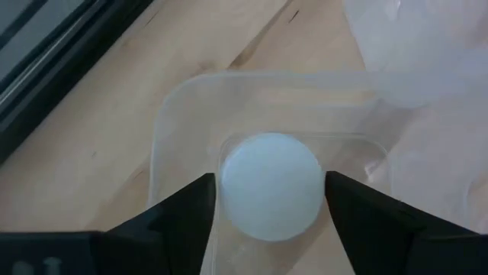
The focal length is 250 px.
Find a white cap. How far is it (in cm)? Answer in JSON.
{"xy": [271, 186], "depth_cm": 10.3}
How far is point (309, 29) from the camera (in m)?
0.192
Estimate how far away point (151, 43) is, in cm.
20.7
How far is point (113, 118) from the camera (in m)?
0.199
